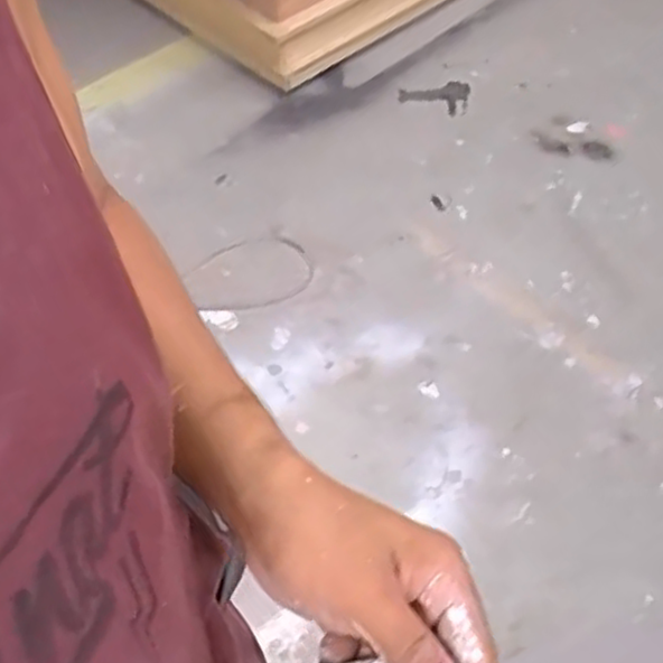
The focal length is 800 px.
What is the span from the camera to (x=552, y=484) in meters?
1.594

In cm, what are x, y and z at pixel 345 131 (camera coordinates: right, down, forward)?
(3.7, -53.6, 222.1)

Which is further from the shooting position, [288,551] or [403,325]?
[403,325]

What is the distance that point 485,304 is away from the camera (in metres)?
1.903

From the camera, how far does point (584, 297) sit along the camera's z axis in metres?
1.885

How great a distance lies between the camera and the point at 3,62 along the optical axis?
0.252 m

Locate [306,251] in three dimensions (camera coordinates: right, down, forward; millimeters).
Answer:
(-61, -190, 1955)

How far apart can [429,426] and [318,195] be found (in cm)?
76.0

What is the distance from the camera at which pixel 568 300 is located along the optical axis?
189.2cm

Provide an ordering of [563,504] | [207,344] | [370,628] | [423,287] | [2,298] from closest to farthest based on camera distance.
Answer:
1. [2,298]
2. [370,628]
3. [207,344]
4. [563,504]
5. [423,287]

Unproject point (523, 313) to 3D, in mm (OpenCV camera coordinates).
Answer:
(440, -39, 1850)

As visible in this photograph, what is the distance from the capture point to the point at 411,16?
2.414m

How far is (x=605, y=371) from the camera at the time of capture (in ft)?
5.637

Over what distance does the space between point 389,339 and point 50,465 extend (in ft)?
5.479

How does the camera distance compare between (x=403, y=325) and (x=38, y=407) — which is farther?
(x=403, y=325)

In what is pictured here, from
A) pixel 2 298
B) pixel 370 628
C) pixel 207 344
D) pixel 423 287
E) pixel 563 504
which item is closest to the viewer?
pixel 2 298

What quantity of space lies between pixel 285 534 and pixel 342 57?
2151 mm

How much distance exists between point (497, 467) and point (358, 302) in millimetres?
584

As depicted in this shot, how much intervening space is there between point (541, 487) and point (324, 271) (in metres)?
0.706

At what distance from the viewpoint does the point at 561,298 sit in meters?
1.904

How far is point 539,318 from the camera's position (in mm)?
1820

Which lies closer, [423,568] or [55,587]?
[55,587]

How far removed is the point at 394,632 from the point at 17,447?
6.78 inches
